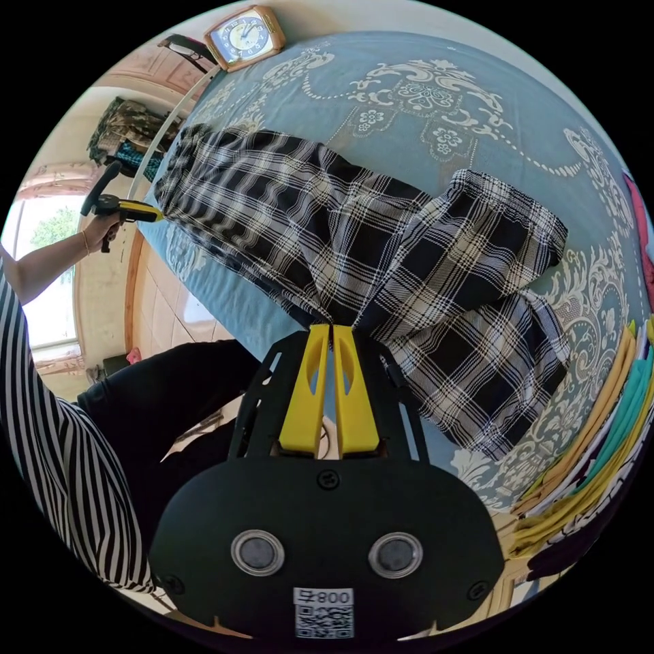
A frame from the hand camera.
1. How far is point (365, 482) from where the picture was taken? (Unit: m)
0.045 metres
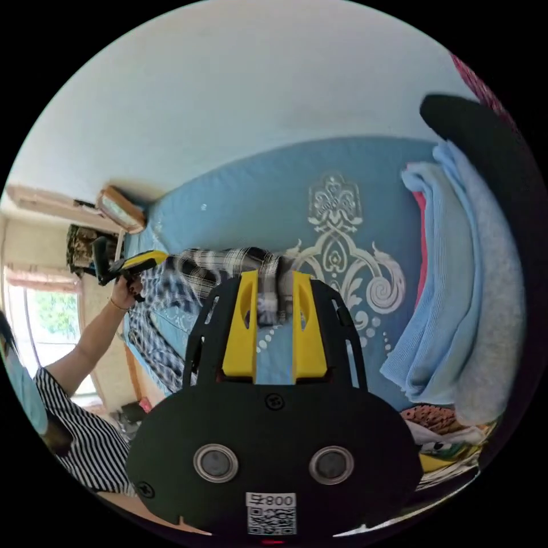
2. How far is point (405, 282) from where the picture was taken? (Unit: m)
0.244 metres
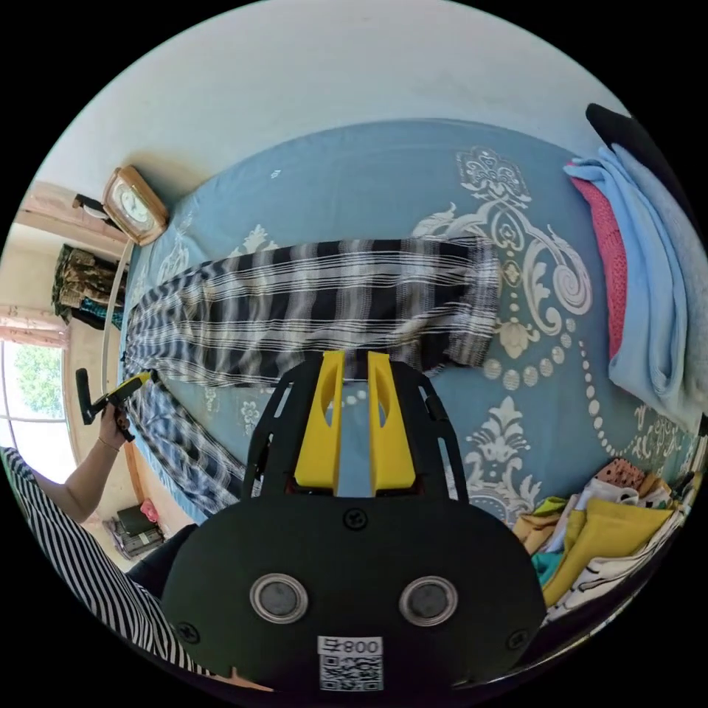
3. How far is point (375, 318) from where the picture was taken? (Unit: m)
0.252 metres
